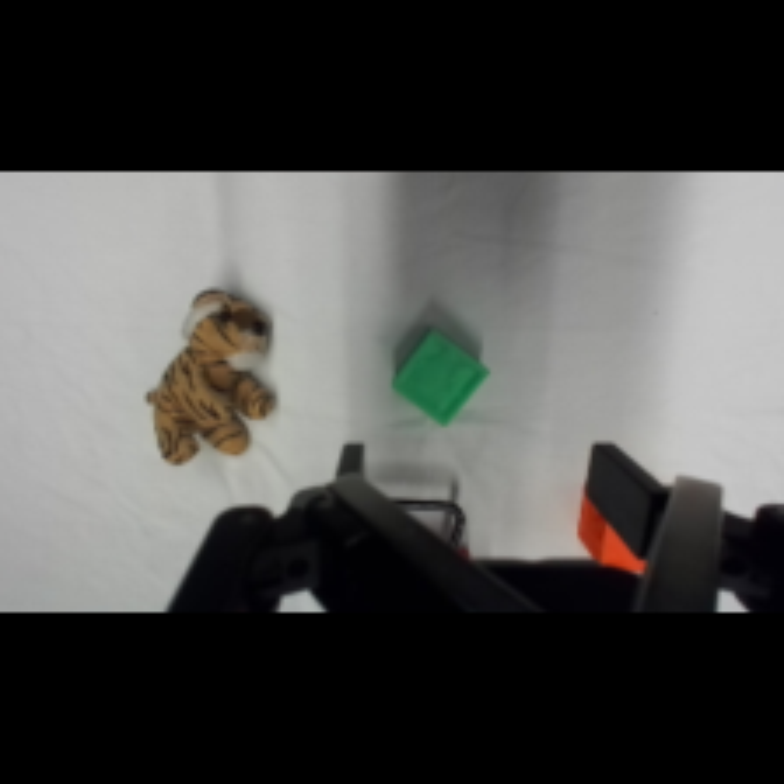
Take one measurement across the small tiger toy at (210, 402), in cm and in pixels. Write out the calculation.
True size ≈ 13.9 cm
Opposite edges: (181, 463), (257, 306)
Size in pixels = √((257 − 181)² + (463 − 306)²) = 174 px
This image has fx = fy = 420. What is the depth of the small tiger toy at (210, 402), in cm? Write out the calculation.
Distance from the camera = focal length × true size / size in pixels = 420 × 13.9 / 174 = 33.6 cm
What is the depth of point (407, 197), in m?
0.352
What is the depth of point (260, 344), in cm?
34.7
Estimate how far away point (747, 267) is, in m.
0.356
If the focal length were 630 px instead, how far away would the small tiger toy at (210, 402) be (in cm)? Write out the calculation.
Distance from the camera = focal length × true size / size in pixels = 630 × 13.9 / 174 = 50.3 cm
